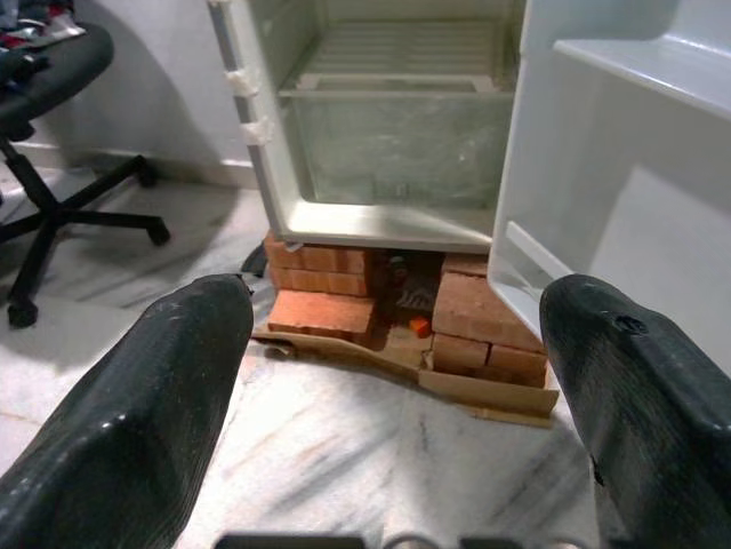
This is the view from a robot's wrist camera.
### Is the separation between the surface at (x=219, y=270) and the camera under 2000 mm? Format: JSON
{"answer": true}

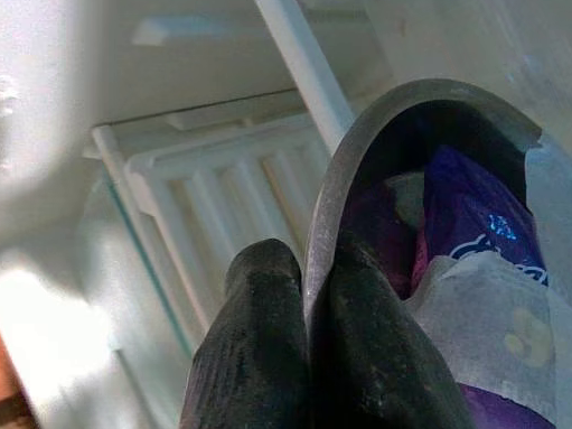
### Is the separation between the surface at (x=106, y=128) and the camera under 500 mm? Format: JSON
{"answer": true}

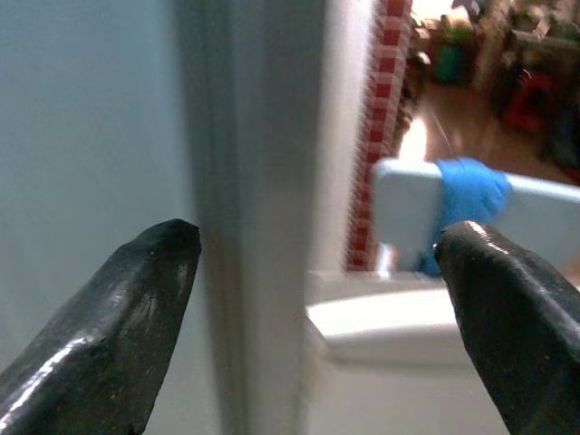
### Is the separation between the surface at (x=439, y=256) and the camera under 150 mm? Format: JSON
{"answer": true}

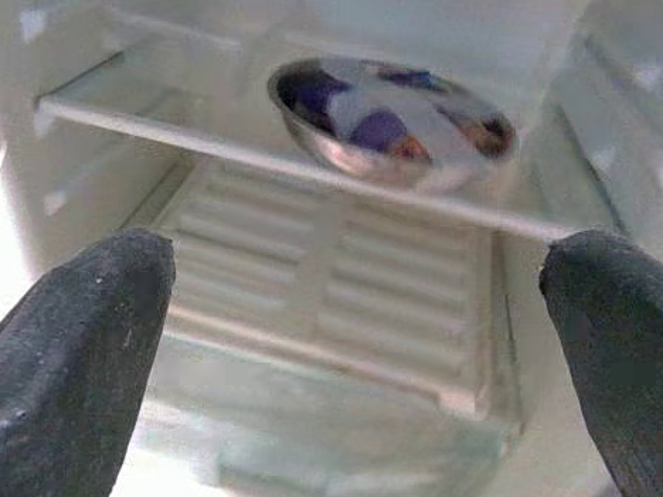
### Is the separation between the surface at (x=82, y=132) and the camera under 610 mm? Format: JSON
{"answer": true}

